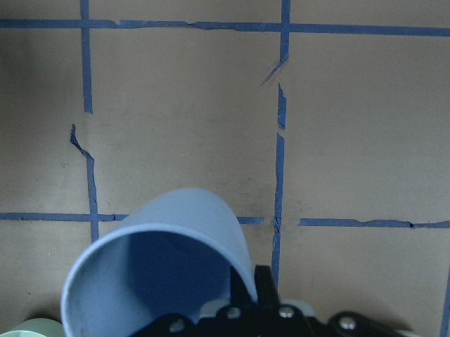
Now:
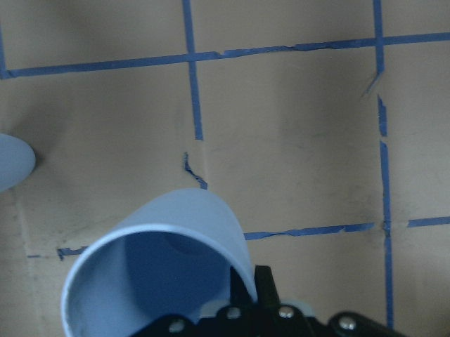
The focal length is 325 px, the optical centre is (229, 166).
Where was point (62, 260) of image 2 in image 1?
out of view
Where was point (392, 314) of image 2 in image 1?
hidden
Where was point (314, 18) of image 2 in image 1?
out of view
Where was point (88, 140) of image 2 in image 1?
out of view
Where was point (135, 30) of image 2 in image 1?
out of view
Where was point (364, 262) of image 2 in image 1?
hidden
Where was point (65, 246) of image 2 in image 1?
out of view
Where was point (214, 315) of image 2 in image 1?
on the gripper
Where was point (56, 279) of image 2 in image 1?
out of view
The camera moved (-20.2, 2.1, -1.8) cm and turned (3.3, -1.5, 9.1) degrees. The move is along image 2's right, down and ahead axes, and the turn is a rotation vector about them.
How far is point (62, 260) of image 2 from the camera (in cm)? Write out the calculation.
Match in image 1: out of view, so can't triangulate
Estimated depth ≈ 44.3 cm
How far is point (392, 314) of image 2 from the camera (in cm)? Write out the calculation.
Match in image 1: hidden, so can't triangulate
Estimated depth ≈ 44.8 cm
